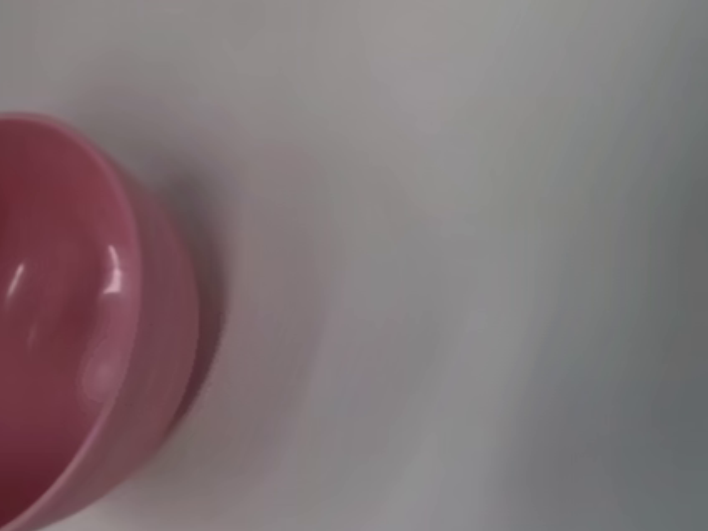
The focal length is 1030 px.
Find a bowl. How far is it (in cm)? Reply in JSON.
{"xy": [70, 326], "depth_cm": 38.6}
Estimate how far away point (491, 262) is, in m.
0.356
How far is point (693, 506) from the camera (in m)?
0.319
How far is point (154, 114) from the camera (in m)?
0.412
